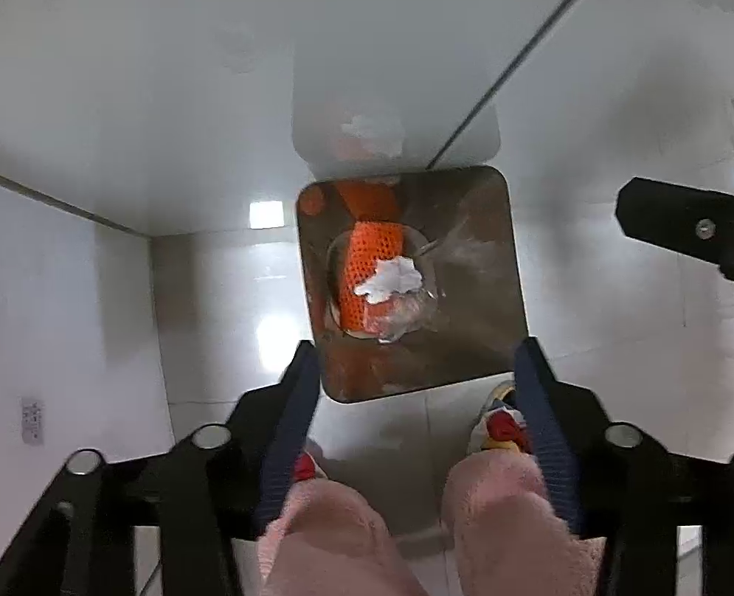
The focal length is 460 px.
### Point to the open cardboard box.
I can't spot any open cardboard box.

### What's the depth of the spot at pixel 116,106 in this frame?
8.0 inches

